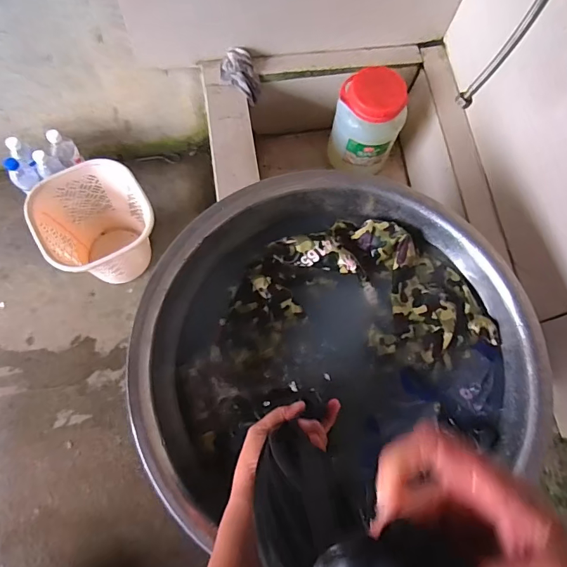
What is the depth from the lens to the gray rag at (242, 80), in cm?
108.2
